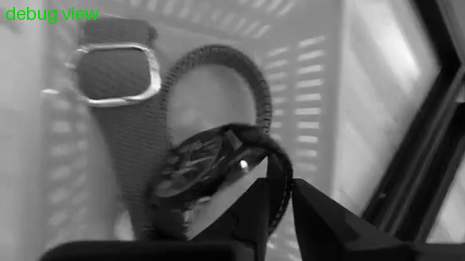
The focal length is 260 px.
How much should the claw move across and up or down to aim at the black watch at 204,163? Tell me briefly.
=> 29 millimeters left and 16 millimeters up, roughly.
